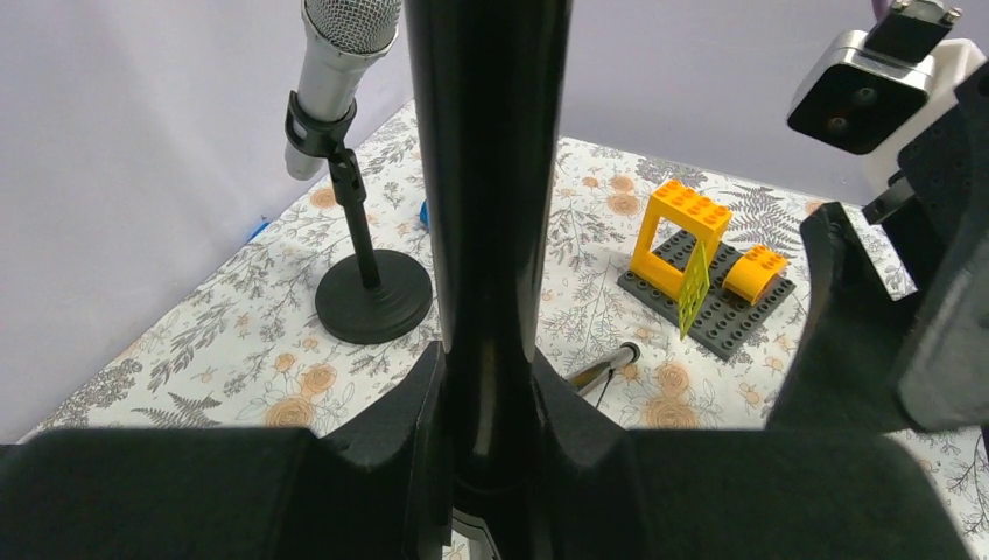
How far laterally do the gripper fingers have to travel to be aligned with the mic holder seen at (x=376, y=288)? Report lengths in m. 0.114 m left
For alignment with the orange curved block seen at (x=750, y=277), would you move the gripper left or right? right
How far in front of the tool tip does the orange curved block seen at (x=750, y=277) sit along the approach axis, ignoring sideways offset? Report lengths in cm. 21.9 cm
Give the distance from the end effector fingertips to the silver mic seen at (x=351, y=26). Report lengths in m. 0.189 m
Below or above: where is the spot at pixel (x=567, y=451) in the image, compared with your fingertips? below
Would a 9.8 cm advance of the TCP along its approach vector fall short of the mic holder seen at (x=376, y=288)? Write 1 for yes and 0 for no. 1
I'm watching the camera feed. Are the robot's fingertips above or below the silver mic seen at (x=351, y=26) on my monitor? below
